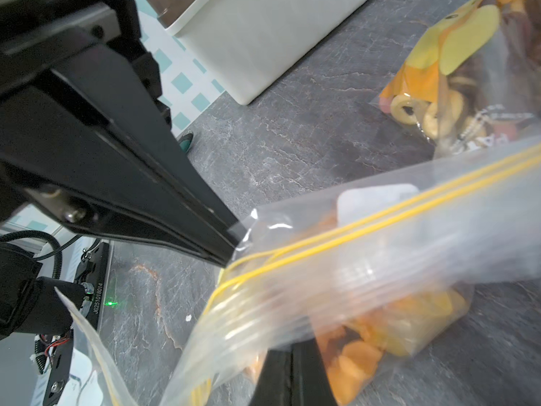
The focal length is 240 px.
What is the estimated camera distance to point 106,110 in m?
0.077

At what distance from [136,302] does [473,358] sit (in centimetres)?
34.2

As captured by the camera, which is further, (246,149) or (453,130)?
(246,149)

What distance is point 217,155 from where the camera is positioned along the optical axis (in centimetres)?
37.2

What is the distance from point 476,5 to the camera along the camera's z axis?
0.141 meters

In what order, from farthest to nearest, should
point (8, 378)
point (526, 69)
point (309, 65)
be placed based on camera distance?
1. point (8, 378)
2. point (309, 65)
3. point (526, 69)

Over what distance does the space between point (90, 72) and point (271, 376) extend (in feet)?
0.325

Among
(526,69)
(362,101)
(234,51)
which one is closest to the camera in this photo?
(526,69)

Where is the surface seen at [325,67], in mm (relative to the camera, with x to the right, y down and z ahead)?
(73, -166, 315)

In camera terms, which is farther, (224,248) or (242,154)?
(242,154)

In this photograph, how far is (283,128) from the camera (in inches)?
12.12

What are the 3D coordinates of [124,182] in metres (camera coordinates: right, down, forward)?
(-0.044, -0.006, 0.079)

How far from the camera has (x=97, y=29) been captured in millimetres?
94

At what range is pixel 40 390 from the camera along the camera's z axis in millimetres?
352

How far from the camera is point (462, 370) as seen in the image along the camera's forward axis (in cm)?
12.2

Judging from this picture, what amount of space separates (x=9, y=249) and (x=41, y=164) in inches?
13.25

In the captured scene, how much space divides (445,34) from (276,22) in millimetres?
219

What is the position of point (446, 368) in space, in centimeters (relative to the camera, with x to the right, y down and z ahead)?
(9.6, 8.4, 12.6)

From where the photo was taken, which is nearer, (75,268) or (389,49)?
(389,49)

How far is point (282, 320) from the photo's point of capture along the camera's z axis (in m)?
0.077

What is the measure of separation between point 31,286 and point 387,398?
382 mm

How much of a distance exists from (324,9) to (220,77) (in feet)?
0.526

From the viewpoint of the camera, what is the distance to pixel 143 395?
0.246 meters
